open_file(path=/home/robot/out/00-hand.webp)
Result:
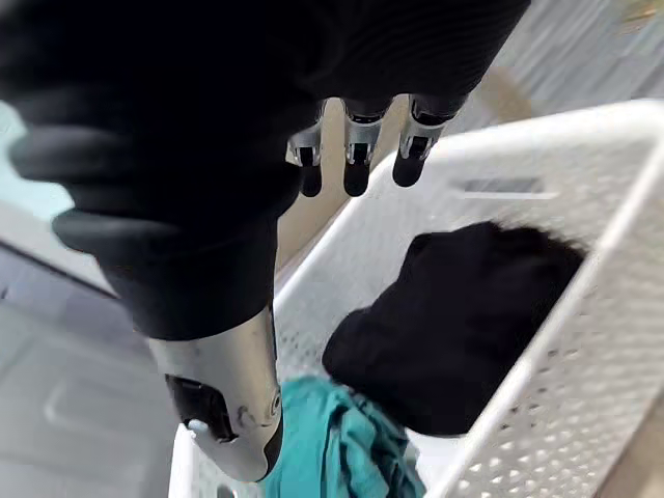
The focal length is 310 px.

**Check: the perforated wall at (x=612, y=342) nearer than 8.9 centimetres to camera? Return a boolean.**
False

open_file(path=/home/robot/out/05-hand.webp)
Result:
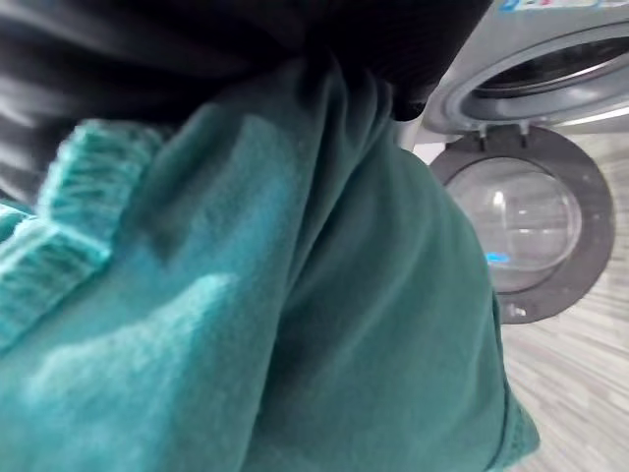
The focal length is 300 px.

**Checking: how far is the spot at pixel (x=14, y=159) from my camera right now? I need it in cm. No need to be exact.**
5

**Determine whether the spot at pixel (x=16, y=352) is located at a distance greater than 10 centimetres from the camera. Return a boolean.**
False

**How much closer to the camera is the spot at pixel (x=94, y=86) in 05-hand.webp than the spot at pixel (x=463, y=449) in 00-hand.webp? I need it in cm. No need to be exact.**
9

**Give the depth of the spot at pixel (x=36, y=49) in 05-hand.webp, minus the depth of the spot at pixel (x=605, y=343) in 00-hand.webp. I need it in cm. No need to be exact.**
-11

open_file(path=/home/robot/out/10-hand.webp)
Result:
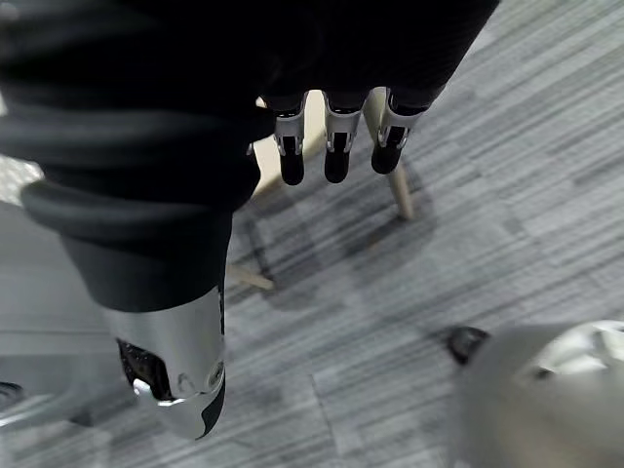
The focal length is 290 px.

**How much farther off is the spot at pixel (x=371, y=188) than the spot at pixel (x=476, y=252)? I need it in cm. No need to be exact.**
11

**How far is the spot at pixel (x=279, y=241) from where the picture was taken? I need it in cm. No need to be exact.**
74

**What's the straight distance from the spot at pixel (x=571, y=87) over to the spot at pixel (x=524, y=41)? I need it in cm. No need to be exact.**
16

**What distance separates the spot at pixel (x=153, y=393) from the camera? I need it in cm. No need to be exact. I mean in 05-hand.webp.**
4

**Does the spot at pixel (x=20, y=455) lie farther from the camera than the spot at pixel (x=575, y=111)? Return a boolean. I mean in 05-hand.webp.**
False

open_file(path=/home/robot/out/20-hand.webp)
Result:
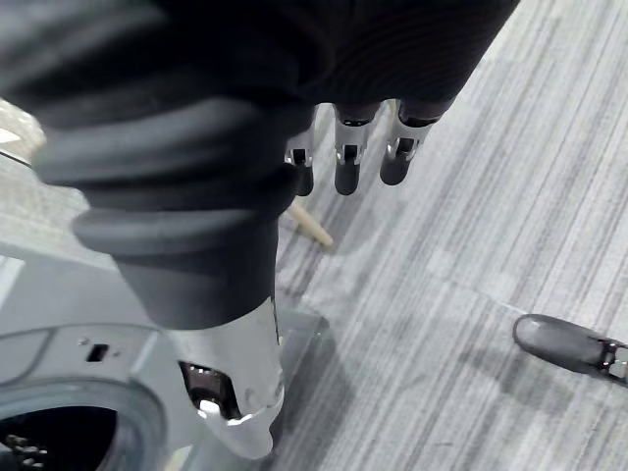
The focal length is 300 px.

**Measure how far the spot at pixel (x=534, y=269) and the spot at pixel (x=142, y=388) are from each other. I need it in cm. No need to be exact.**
63

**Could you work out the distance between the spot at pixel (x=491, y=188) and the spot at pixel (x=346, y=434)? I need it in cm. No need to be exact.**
56

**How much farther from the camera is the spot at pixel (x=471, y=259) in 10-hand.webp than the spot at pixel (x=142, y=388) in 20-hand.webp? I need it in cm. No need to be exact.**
27

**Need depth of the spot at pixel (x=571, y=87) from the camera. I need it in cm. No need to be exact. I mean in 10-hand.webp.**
60

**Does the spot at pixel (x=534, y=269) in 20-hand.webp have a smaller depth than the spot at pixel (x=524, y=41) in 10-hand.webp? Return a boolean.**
True

